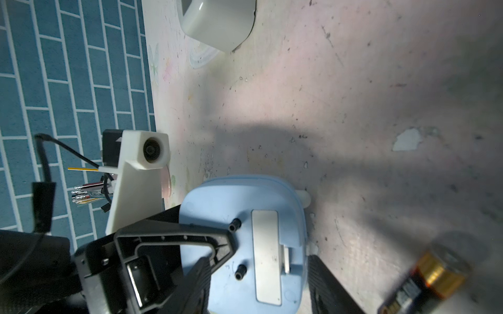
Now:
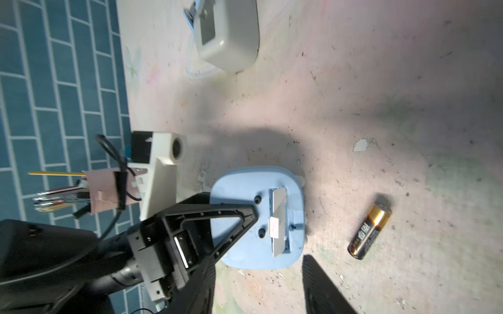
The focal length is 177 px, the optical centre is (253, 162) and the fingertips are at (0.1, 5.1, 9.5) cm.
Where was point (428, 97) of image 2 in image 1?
out of view
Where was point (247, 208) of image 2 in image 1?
[220, 236]
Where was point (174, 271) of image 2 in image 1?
[127, 308]
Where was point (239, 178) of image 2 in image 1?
[213, 192]
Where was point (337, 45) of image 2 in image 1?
out of view
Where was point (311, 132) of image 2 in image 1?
[323, 120]
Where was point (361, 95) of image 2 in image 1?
[410, 50]
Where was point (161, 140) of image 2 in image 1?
[130, 140]
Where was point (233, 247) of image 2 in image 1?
[211, 283]
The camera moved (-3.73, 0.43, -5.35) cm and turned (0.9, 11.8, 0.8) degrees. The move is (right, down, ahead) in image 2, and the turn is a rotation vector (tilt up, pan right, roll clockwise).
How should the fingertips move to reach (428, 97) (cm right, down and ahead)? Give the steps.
Same point in image 1: out of view, so can't triangulate
Depth by eye ≈ 12.6 cm
Right of the camera ≈ 12.4 cm
Down from the camera ≈ -4.4 cm
From the fingertips = (right, down, depth) - fingertips = (12.4, -4.4, 12.6) - (0.1, 5.1, 9.5) = (12.3, -9.5, 3.1) cm
Would closing now pinch that exact spot? no
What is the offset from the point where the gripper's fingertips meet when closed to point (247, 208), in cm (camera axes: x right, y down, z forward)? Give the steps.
Same point in image 1: (220, 236)
Lens distortion: small
Corrected for the turn = (220, 236) rotated by (-0.9, -11.8, -0.8) degrees = (181, 245)
Parallax in x = 181 - 247 = -66 px
Pixels from centre = 181 - 253 = -72 px
Depth = (focal length × move right - pixels from centre × move ahead) / parallax = (177 × (-3.73) - (-72) × (-5.35)) / (-66) = (-660.21 - 385.2) / (-66) = -1045.41 / (-66) = 15.8 cm
Right of the camera ≈ -0.6 cm
Down from the camera ≈ 3.8 cm
From the fingertips = (right, down, depth) - fingertips = (-0.6, 3.8, 15.8) - (0.1, 5.1, 9.5) = (-0.7, -1.3, 6.3) cm
Would closing now pinch that exact spot? no
